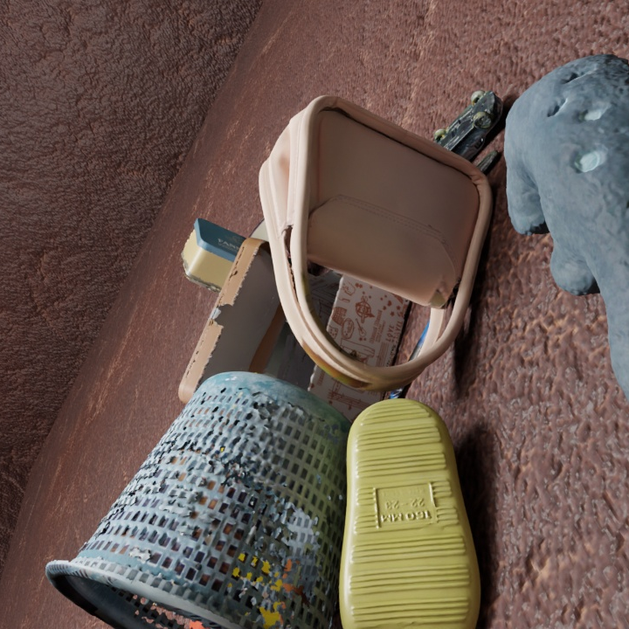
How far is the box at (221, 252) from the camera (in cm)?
103.5
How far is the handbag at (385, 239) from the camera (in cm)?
66.4
